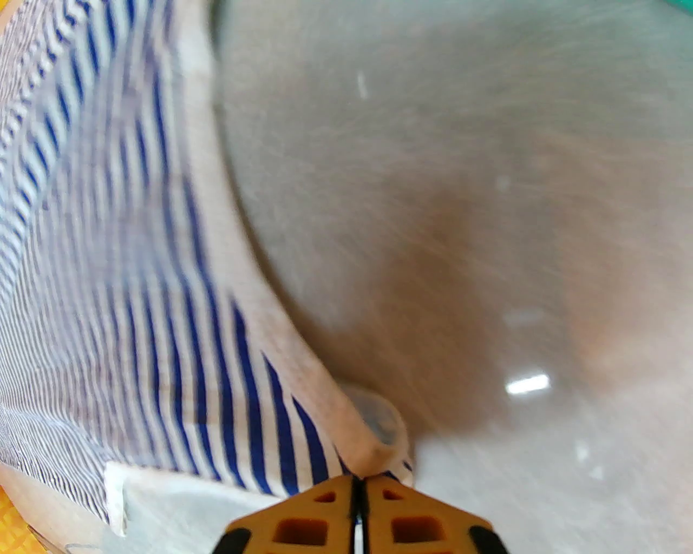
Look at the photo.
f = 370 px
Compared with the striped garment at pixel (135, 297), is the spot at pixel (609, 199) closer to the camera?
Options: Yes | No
Yes
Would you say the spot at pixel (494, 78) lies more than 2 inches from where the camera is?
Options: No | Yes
Yes
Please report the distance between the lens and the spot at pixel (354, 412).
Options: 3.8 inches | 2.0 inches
3.8 inches
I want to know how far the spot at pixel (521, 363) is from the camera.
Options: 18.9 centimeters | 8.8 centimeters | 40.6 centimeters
8.8 centimeters
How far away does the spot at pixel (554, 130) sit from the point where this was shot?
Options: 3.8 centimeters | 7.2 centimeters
7.2 centimeters
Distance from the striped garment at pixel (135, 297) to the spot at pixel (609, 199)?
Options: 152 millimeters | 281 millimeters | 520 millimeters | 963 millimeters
152 millimeters
